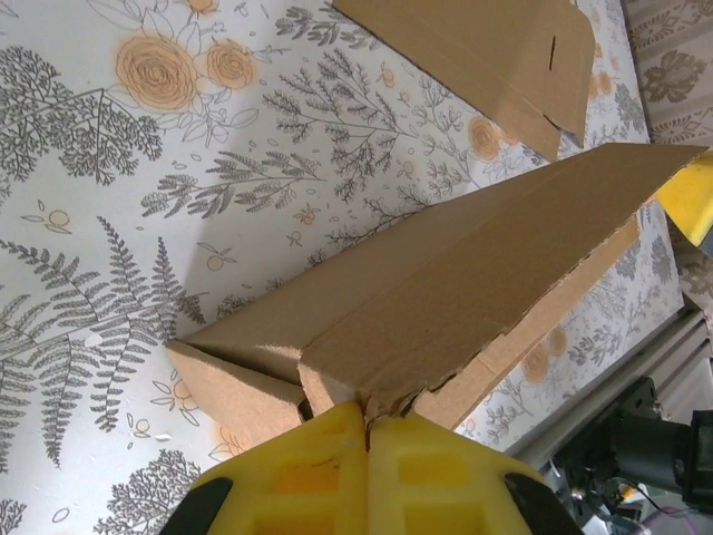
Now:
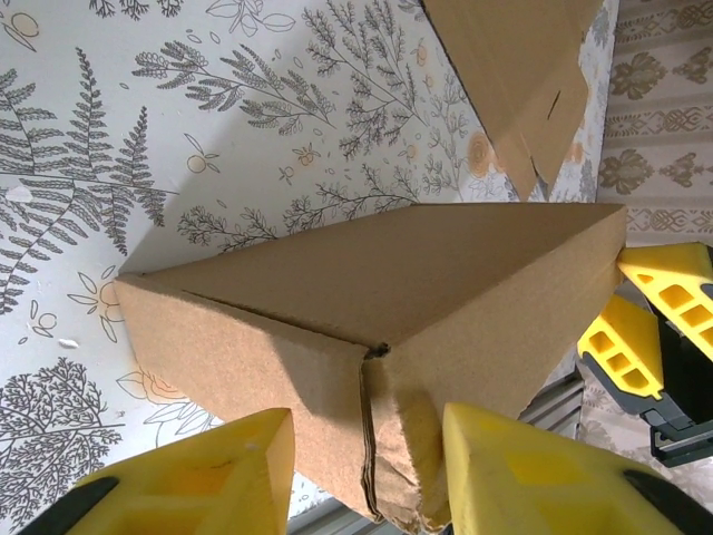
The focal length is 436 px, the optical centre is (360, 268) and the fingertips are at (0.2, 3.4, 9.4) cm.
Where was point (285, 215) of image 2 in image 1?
[306, 273]
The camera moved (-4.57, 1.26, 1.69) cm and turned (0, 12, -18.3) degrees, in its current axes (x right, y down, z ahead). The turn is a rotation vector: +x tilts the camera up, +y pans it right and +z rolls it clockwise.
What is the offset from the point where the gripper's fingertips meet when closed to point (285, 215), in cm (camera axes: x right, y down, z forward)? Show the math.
In image 1: (306, 273)
Lens distortion: small
With the camera's turn undone = (306, 273) rotated by (0, -12, 18.3) degrees = (212, 240)
Parallax in x = 212 - 285 = -73 px
Pixels from centre = 212 - 360 = -148 px
Depth = (focal length * move right - pixels from centre * move ahead) / parallax = (436 * (-4.57) - (-148) * 1.69) / (-73) = (-1992.52 - (-250.12)) / (-73) = -1742.4 / (-73) = 23.9 cm
Right of the camera = (x - centre x) * depth / focal length = (285 - 360) * 23.9 / 436 = -4.1 cm
Down from the camera = (y - centre y) * depth / focal length = (215 - 268) * 23.9 / 436 = -2.9 cm
Offset = (right, down, depth) - fingertips = (-4.1, -2.9, 23.9) - (0.2, 3.4, 9.4) = (-4.3, -6.3, 14.5) cm
Would closing now pinch that exact spot? no
